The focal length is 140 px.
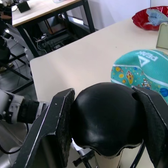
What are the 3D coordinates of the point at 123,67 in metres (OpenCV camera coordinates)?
(0.101, -0.041, 0.343)

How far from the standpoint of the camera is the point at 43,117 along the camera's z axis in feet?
0.22

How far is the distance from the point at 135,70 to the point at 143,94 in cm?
25.9

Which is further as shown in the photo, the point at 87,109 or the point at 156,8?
the point at 156,8

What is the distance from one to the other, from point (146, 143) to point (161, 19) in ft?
2.24

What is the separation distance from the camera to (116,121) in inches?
2.75

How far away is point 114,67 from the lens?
36.1cm

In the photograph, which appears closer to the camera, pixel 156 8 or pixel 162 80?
pixel 162 80

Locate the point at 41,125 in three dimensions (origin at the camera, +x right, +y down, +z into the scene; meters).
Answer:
(-0.019, 0.019, 0.062)

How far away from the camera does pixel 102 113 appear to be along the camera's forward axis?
7.2 centimetres

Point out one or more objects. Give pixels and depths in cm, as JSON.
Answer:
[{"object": "black handle", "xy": [105, 117], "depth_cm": 7.1}, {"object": "ball", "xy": [148, 75], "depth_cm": 28.2}]

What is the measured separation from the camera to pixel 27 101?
0.35m

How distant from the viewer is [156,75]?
268 mm

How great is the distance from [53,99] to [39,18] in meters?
1.42

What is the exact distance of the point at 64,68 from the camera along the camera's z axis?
63.0 cm

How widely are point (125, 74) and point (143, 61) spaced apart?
0.203 feet

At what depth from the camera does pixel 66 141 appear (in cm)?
7.2

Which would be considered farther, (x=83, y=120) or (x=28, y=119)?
(x=28, y=119)
